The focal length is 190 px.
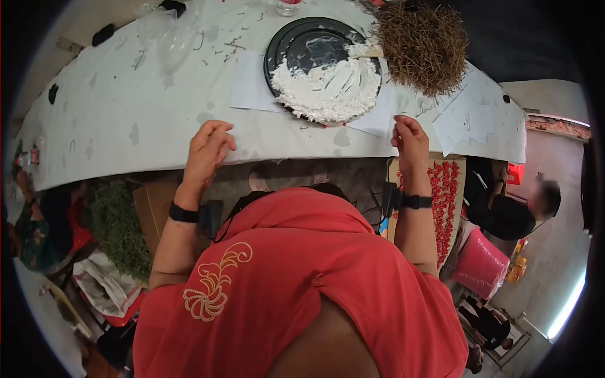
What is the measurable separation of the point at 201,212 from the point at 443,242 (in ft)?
4.079

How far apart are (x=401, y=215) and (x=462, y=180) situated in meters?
0.886

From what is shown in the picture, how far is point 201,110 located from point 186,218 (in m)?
0.250

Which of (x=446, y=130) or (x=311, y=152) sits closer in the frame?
(x=311, y=152)

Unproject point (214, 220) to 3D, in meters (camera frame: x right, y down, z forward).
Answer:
(-0.149, 0.057, 0.309)

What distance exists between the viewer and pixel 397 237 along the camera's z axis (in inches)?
13.82

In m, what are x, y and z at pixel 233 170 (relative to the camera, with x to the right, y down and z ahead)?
(-0.421, -0.111, 1.164)

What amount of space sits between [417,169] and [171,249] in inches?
17.82

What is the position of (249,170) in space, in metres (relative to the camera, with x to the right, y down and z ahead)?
(-0.321, -0.112, 1.199)

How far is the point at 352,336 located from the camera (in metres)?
0.127

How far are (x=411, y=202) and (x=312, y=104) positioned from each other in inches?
10.95

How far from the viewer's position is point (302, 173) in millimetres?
1188

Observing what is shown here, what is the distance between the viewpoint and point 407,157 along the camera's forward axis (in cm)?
32.8

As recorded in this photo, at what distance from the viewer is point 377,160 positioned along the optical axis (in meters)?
1.258

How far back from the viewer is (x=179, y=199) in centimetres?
27.8

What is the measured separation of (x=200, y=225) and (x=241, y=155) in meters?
0.190

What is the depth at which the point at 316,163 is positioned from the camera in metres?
1.183

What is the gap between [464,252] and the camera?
1648 mm

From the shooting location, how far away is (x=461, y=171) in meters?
0.817
